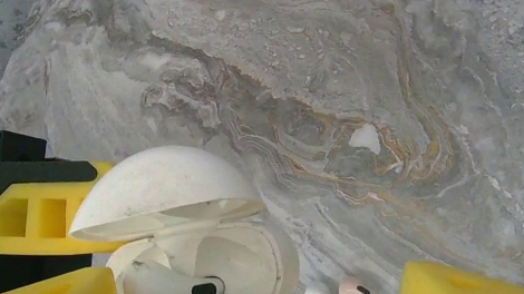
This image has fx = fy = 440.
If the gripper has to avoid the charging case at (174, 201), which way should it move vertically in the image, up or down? down
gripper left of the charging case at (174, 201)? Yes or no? No.
